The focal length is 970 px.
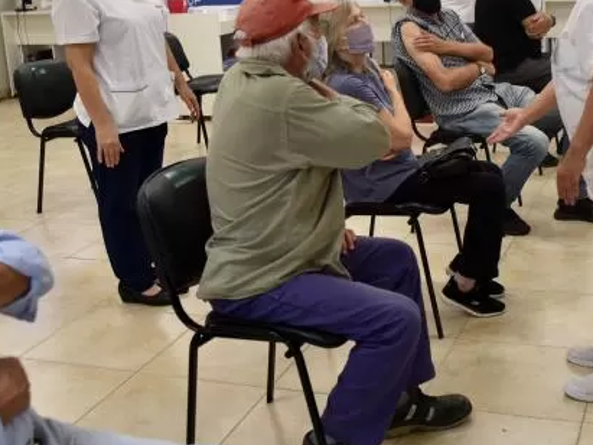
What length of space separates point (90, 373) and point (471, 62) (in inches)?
77.2

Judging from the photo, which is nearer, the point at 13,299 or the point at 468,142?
the point at 13,299

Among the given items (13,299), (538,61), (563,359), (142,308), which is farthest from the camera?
(538,61)

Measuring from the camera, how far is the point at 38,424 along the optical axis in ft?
5.37

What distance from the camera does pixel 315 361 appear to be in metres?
3.23

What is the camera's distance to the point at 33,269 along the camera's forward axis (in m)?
1.58

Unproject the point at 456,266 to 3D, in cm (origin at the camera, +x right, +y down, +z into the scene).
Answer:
(59, 16, 352)

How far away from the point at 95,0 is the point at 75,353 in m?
1.26

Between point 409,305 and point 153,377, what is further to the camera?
point 153,377

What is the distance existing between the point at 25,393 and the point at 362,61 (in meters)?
1.87

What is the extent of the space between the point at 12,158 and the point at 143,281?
3.15 metres

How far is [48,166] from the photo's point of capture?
20.8 feet

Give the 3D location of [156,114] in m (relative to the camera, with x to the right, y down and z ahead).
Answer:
(-0.53, -0.41, 3.72)

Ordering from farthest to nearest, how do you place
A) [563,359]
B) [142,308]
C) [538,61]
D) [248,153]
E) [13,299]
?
[538,61], [142,308], [563,359], [248,153], [13,299]

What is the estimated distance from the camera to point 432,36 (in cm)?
388

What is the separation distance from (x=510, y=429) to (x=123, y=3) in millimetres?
2080

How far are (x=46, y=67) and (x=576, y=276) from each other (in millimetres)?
2879

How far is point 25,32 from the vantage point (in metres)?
8.93

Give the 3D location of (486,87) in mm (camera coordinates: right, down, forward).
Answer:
(832, -589, 4150)

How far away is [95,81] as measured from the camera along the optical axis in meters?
3.58

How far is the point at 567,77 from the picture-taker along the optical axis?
2679 millimetres

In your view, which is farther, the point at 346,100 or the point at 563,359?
the point at 563,359

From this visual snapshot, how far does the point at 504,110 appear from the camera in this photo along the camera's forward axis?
4.06 metres
